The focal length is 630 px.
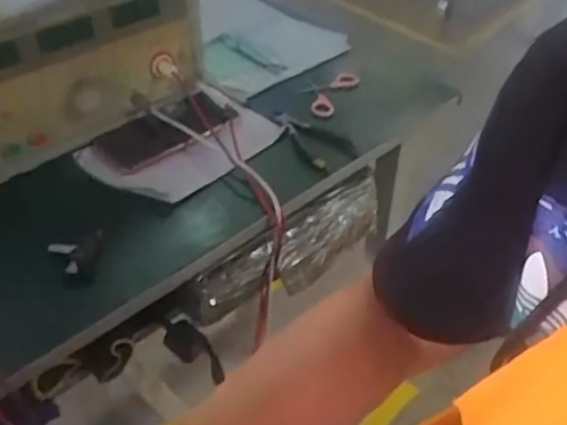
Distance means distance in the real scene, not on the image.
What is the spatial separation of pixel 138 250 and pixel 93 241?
44mm

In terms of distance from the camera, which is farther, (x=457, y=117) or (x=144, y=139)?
(x=457, y=117)

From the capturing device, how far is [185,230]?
65.5cm

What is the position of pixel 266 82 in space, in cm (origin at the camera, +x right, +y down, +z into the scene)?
(-2.4, -18.4, 89.7)

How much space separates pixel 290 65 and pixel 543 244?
2.394 ft

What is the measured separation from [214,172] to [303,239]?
0.531 ft

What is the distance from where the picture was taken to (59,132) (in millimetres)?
767

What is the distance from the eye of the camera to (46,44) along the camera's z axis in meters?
0.74

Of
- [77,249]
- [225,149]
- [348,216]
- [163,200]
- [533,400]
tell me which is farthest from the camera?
[348,216]

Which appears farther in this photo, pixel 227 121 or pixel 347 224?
pixel 347 224

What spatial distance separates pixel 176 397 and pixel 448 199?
1.04 m

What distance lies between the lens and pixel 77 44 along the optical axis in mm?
754

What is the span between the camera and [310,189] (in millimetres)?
710

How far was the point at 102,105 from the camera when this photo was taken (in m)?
0.79

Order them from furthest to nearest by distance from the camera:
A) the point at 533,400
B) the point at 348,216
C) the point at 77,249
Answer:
the point at 348,216
the point at 77,249
the point at 533,400

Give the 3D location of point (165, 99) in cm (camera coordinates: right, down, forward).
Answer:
(-16.1, -15.4, 86.8)

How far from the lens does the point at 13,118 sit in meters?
0.70

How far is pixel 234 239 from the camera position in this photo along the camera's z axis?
2.126ft

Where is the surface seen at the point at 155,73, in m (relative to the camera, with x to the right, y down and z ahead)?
(-0.162, -0.176, 0.806)

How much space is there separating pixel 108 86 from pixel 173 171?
0.15 meters

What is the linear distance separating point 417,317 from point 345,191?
501mm

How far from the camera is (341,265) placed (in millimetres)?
895

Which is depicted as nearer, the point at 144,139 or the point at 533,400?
the point at 533,400
